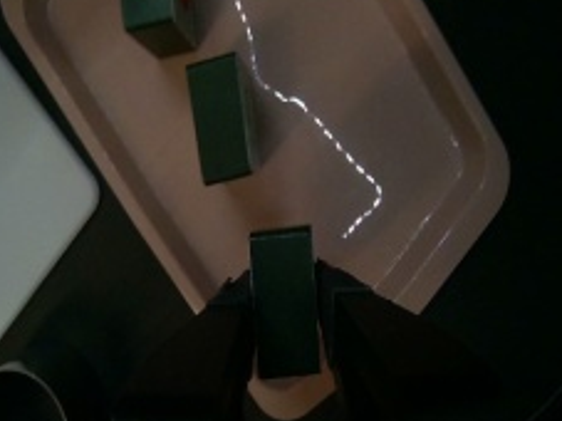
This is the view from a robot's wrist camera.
<question>What is the direct line distance between the dark green sushi block at (281, 271) and the flat pink tray at (419, 97), in mm? Reply in plain English.</question>
<answer>About 110 mm.</answer>
<question>Does the dark green sushi block measure less than 40 mm from side to side?</question>
<answer>Yes</answer>
<question>camera to the flat pink tray distance pls
Measure in mm. Reply in plain English.</question>
<answer>185 mm.</answer>
